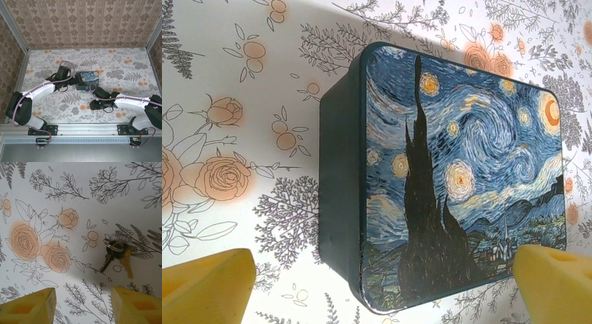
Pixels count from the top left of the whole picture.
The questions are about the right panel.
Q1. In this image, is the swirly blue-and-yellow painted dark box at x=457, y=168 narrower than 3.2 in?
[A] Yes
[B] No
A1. [B] No

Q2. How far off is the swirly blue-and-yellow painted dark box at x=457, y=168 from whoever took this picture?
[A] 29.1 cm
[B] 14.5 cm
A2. [B] 14.5 cm

